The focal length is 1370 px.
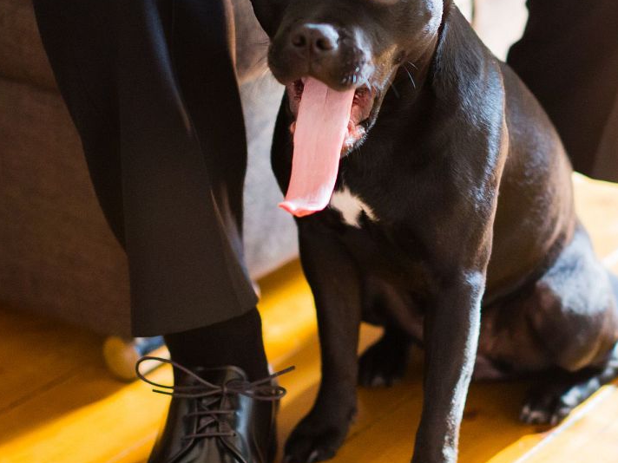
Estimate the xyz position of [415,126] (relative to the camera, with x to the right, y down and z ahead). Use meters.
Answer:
(0.10, -0.10, 1.33)

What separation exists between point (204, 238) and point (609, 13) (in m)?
0.61

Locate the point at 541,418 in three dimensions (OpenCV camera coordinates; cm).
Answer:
(27, 22, 158)

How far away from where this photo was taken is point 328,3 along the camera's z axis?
1212mm

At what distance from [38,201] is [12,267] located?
115 millimetres

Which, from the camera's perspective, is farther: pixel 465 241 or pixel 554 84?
pixel 554 84

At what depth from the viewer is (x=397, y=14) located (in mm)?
1235

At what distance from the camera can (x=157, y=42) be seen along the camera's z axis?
133 centimetres

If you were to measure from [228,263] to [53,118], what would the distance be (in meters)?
0.38

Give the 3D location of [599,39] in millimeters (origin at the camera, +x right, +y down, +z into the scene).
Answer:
(357, -237, 1661)

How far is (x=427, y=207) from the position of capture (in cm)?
133

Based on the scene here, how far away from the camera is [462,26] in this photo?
1.37 meters

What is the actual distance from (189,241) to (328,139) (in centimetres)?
19

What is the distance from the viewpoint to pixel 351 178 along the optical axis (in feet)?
4.43

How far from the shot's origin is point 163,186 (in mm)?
1347

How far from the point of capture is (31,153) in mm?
1681

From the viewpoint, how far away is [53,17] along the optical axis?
136cm

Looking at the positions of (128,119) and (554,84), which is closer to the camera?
(128,119)

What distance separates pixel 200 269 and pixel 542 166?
39cm

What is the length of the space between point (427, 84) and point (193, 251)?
0.28m

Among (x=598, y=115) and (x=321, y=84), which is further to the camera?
(x=598, y=115)
